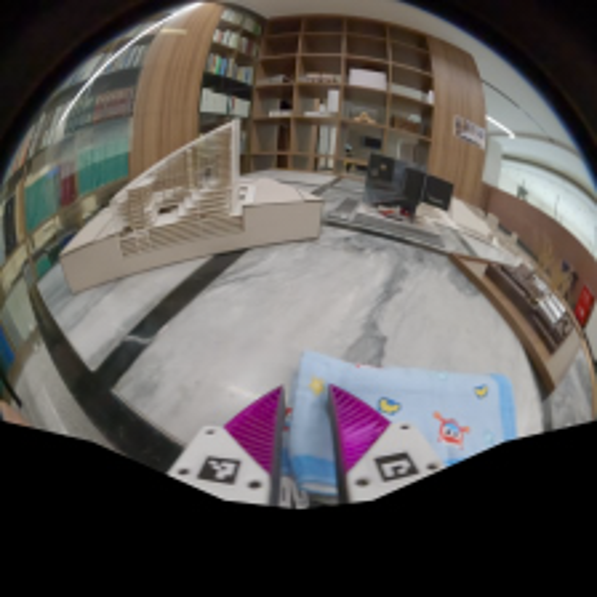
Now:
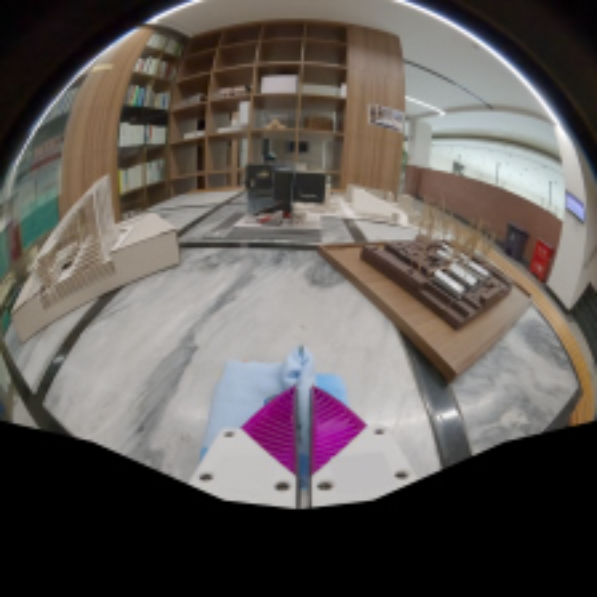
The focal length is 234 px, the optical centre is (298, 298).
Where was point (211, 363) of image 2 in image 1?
[408, 358]
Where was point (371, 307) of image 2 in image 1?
[504, 323]
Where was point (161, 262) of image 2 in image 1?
[299, 232]
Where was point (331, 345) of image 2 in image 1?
[491, 352]
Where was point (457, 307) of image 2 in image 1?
[553, 335]
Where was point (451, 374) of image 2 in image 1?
[551, 389]
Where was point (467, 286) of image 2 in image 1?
[556, 319]
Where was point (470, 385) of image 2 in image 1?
[556, 399]
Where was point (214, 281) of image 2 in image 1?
[369, 266]
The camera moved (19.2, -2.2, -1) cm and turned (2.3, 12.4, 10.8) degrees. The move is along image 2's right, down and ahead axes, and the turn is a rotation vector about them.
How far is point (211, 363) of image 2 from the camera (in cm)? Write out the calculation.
In image 1: (408, 358)
Lens distortion: too large to triangulate
Depth ≈ 27.0 cm
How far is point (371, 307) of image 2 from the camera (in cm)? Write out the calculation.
In image 1: (504, 323)
Lens distortion: too large to triangulate
Depth ≈ 38.7 cm
